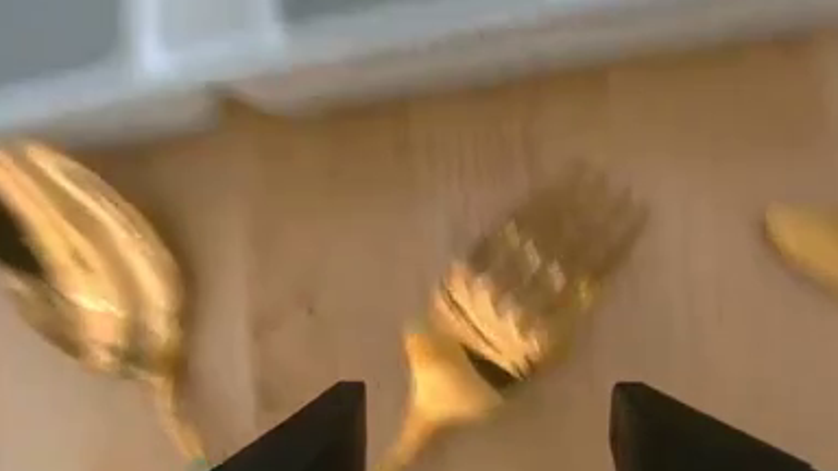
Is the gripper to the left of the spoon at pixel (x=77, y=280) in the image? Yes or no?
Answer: No.
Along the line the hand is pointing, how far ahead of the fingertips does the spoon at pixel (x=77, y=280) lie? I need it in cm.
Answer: Something like 6.3 cm.
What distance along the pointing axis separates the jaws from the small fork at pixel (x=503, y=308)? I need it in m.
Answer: Roughly 0.040 m ahead of the tips.
